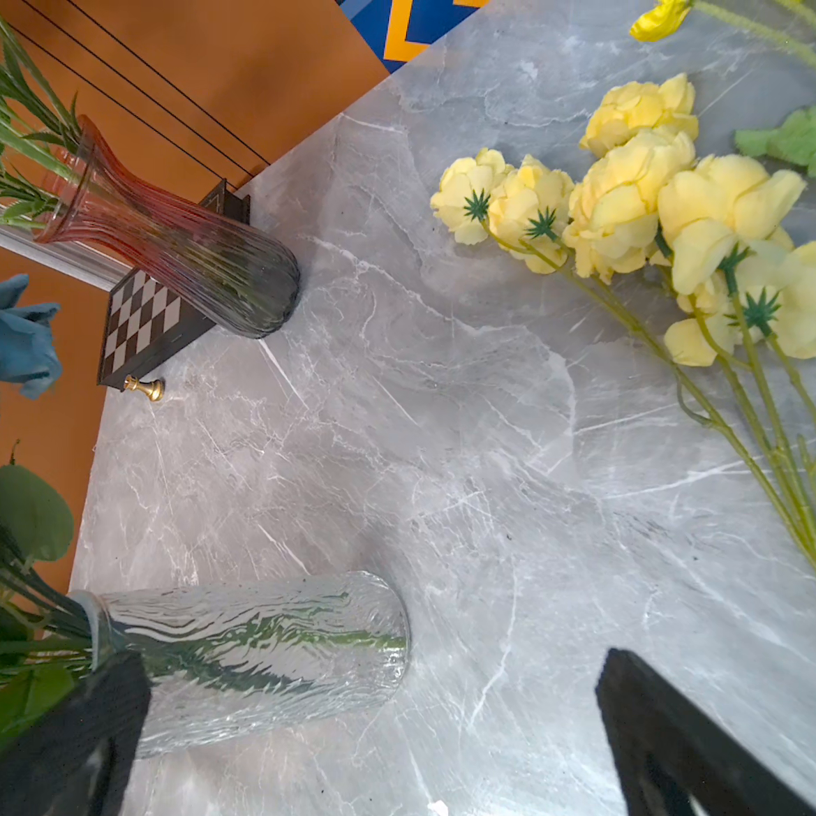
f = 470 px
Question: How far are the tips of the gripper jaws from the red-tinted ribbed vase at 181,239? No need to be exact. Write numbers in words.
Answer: four hundred ten millimetres

